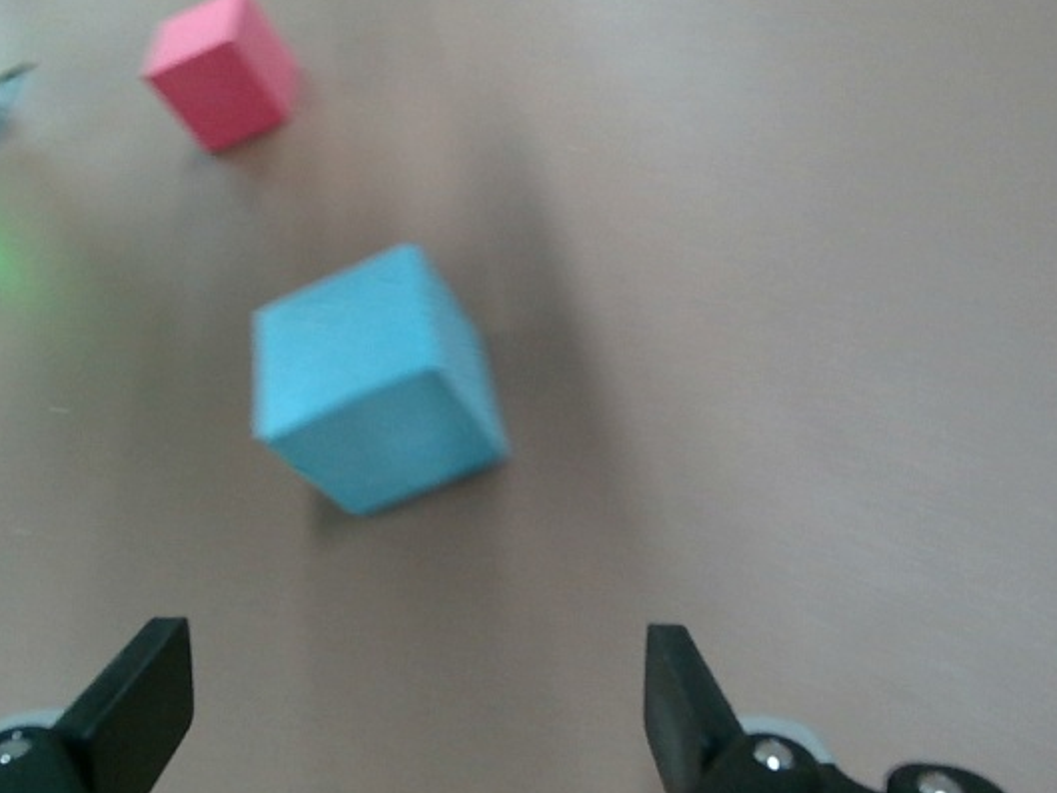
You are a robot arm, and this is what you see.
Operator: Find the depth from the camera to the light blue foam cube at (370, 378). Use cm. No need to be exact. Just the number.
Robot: 24
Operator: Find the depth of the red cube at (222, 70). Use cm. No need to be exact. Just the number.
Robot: 45
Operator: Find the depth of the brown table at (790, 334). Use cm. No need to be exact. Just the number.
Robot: 26
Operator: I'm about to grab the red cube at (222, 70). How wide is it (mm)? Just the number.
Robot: 80
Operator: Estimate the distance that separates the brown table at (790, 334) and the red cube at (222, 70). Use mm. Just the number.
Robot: 352
